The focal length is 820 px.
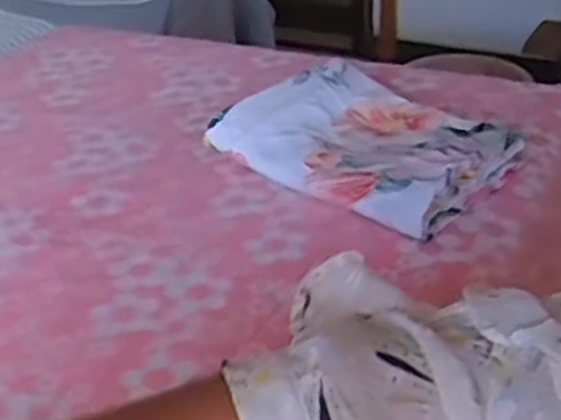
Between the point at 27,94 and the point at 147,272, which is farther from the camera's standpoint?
the point at 27,94

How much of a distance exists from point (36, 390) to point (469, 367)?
0.859 feet

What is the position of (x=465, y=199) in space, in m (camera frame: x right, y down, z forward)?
(0.139, -0.008, 0.620)

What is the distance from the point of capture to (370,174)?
61.3cm

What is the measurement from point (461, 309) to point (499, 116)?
17.00 inches

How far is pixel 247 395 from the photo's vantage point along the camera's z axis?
31.3 cm

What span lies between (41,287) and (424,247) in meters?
0.265

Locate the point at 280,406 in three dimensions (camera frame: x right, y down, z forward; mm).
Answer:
(0, 74, 310)

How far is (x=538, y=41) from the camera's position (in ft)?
8.398

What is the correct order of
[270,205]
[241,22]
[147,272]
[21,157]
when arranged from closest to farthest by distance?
[147,272] < [270,205] < [21,157] < [241,22]

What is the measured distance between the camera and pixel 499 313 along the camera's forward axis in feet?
1.114

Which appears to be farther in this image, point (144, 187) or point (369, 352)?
point (144, 187)

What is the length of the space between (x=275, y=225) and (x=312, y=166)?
0.188 ft

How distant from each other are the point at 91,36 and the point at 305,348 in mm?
706

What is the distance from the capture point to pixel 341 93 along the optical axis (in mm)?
712

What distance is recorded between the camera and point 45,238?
61.1 cm

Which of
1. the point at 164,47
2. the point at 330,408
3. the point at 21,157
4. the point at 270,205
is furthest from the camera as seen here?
the point at 164,47

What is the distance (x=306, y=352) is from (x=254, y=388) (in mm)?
27

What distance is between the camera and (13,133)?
0.766 meters

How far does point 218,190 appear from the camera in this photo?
2.182 feet

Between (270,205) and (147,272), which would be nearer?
(147,272)

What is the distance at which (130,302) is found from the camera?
54.3cm

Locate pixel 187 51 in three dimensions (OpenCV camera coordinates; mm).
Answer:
(-104, -178, 929)
